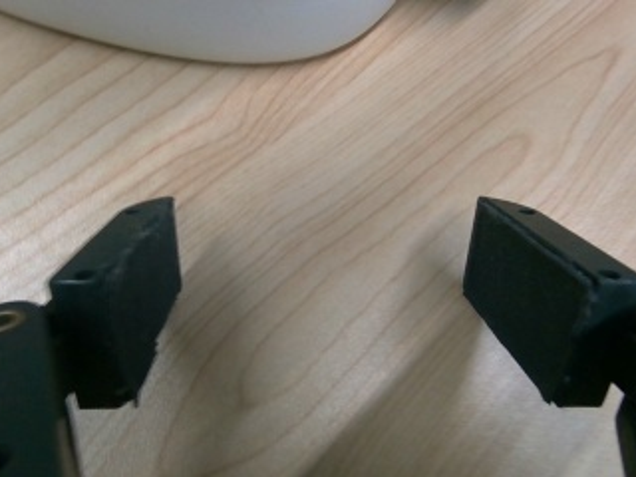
Q1. Distance of point [513, 165] from the lens?
A1. approximately 0.124 m

Q2. Does point [571, 136] appear closer to the camera than point [317, 360] in this picture? Yes or no?
A2. no

Q3. point [362, 50] or point [283, 231] nearer to camera
A3. point [283, 231]

Q4. How far does point [88, 26] lie from the point of view of this shot?
A4. approximately 0.125 m

